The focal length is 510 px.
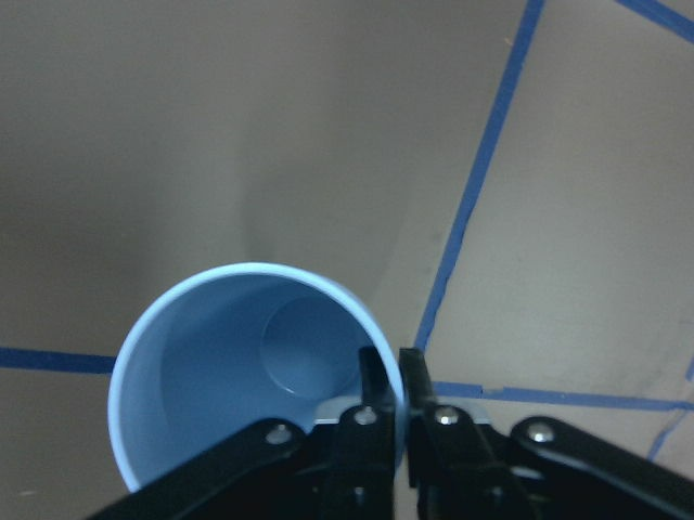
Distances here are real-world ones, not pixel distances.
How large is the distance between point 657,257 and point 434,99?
200mm

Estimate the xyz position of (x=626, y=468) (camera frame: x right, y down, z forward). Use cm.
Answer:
(5.1, 3.9, 9.5)

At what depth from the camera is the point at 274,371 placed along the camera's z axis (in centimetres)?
23.5

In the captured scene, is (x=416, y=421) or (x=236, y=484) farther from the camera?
(x=416, y=421)

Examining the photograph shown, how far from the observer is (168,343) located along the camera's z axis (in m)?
0.165

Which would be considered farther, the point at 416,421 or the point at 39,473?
the point at 39,473

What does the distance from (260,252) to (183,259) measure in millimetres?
35

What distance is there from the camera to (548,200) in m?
0.290

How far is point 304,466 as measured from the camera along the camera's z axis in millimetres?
88

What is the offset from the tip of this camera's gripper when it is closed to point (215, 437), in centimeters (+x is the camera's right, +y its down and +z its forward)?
(-6.2, 2.5, 2.2)

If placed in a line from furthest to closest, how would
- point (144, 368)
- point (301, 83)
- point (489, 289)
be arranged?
point (489, 289) → point (301, 83) → point (144, 368)

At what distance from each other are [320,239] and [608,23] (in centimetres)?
19.0

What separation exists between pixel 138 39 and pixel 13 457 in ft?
0.649

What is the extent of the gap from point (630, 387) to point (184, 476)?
0.366 meters

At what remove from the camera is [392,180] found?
0.254 metres

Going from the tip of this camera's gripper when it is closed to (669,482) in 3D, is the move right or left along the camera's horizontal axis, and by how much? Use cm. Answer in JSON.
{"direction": "right", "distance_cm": 4.5}

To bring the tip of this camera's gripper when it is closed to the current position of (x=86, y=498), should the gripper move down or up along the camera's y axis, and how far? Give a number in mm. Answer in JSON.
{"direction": "down", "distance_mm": 83}

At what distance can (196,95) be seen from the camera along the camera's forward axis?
211mm

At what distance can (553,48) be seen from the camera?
10.23 inches

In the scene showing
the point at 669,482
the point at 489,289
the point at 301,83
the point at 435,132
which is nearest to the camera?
the point at 669,482

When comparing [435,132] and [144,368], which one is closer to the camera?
[144,368]

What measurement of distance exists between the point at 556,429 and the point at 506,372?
0.226 metres

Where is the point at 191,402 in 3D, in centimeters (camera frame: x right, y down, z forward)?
(-5.7, 5.0, 17.6)

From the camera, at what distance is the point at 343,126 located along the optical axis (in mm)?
236

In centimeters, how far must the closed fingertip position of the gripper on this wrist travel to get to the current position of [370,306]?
11.5

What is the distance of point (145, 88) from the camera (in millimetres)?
204

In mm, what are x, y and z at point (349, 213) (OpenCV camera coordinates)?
(-3, -22, 252)
